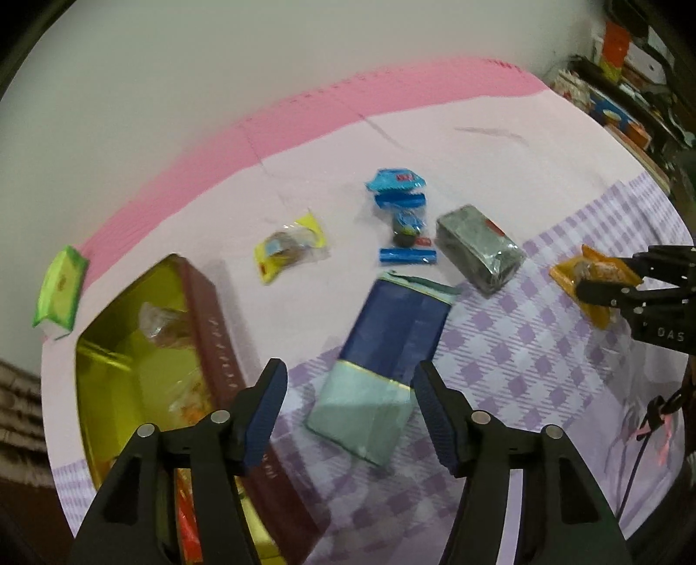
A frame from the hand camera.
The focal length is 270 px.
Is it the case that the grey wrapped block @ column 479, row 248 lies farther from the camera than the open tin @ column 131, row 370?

no

